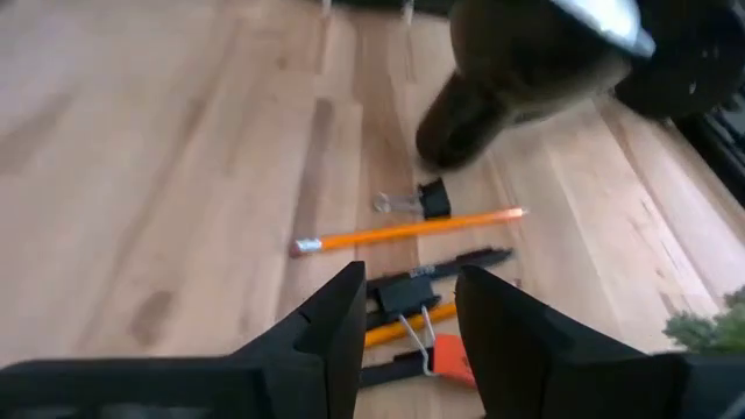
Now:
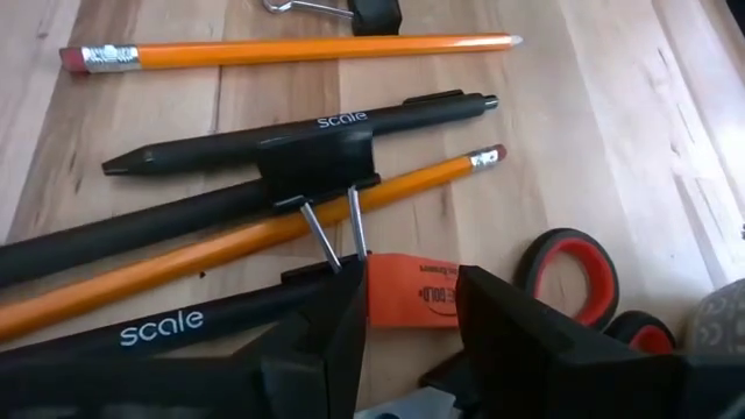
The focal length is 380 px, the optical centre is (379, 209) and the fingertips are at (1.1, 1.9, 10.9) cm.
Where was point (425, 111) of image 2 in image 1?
[468, 261]
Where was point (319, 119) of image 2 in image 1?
[409, 271]
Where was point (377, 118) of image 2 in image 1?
[441, 268]
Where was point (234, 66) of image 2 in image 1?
[362, 244]
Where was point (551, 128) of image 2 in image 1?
[555, 266]
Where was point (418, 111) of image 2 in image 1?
[464, 261]
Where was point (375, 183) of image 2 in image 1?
[435, 304]
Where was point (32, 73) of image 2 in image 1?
[274, 255]
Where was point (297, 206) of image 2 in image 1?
[397, 317]
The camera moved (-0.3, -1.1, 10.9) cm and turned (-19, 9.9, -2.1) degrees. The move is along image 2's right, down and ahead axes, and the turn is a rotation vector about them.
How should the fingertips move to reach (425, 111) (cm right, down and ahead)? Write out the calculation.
Same point in image 1: (468, 261)
Lens distortion: small
With the camera's turn undone = (468, 261) rotated by (19, -9.9, 2.1) degrees = (401, 136)
Disparity in y = 136 − 111 = 25 px
Pixels from centre = 136 − 209 = -73 px
Depth = (focal length × move down − pixels from centre × move ahead) ÷ disparity = (380 × (-1.1) − (-73) × 10.9) ÷ 25 = (-418 − (-795.7)) ÷ 25 = 377.7 ÷ 25 = 15.1 cm
Right of the camera = (x − centre x) × depth ÷ focal length = (425 − 379) × 15.1 ÷ 380 = 1.8 cm
Down from the camera = (y − centre y) × depth ÷ focal length = (111 − 209) × 15.1 ÷ 380 = -3.9 cm
Offset = (right, down, depth) − fingertips = (1.8, -3.9, 15.1) − (1.1, 1.9, 10.9) = (0.7, -5.8, 4.2) cm
If I closed now, would that point be between the fingertips? no
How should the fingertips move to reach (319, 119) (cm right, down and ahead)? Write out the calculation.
Same point in image 1: (409, 271)
Lens distortion: small, but the parallax is too slight for a reliable depth
Depth by eye ≈ 12.8 cm
Right of the camera = (x − centre x) × depth ÷ focal length = (319 − 379) × 12.8 ÷ 380 = -2.0 cm
Down from the camera = (y − centre y) × depth ÷ focal length = (119 − 209) × 12.8 ÷ 380 = -3.0 cm
Offset = (right, down, depth) − fingertips = (-2.0, -3.0, 12.8) − (1.1, 1.9, 10.9) = (-3.1, -4.9, 1.9) cm
If I closed now, would that point be between the fingertips? no
